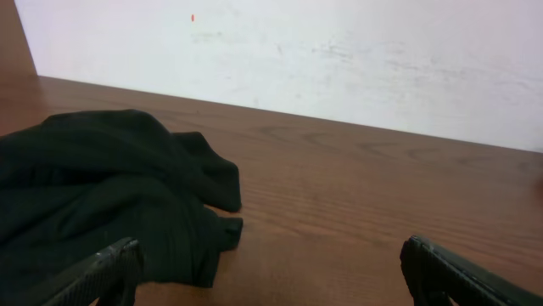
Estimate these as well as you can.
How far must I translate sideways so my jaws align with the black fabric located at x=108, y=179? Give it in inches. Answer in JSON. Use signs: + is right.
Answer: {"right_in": -6.8}
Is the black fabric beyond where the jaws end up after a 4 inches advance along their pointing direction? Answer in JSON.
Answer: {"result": true}
